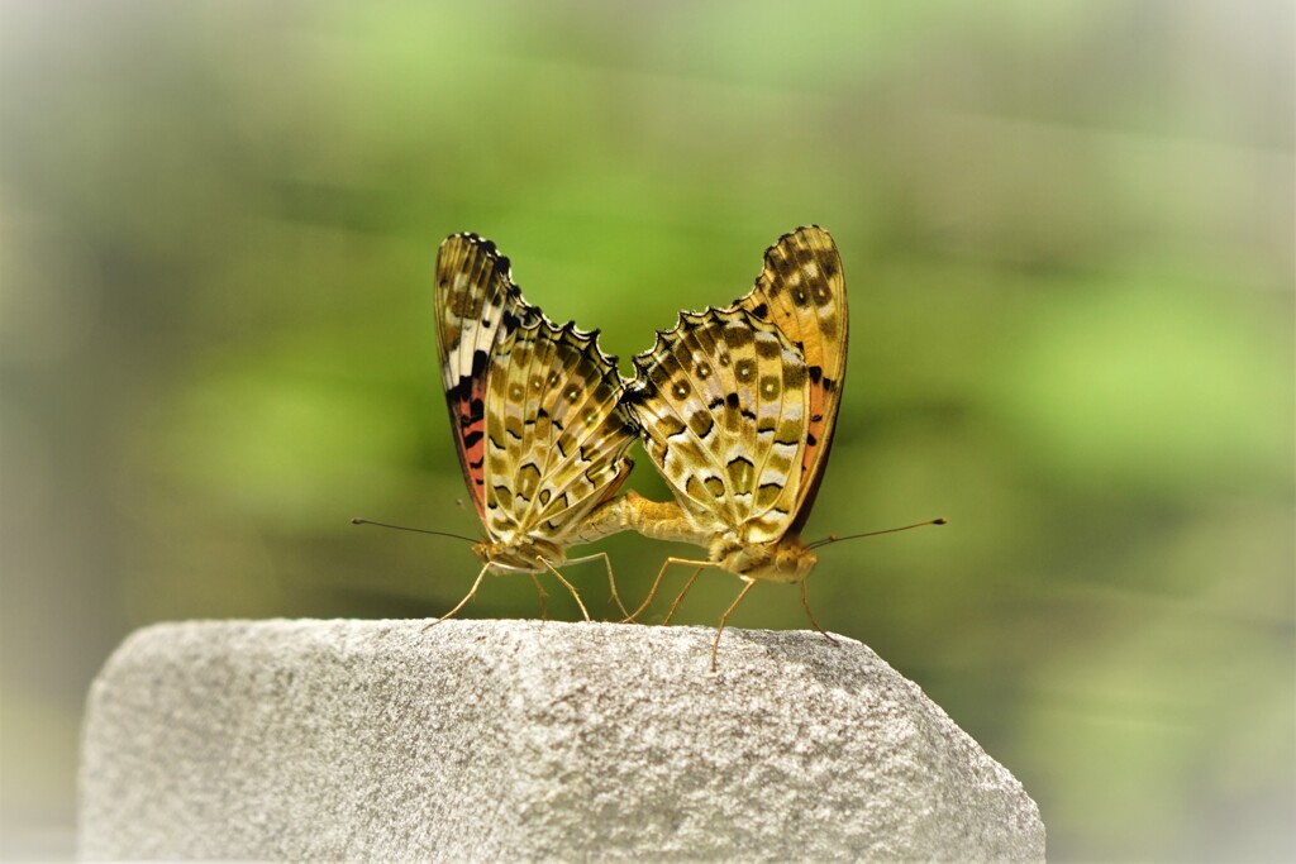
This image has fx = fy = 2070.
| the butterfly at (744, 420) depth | 25.2 centimetres |
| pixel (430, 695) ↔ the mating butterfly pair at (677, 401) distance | 4.7 centimetres |
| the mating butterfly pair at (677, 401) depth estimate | 25.6 centimetres |
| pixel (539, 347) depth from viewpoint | 26.2 centimetres |
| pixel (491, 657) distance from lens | 23.7 centimetres |
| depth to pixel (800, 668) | 24.2 centimetres |
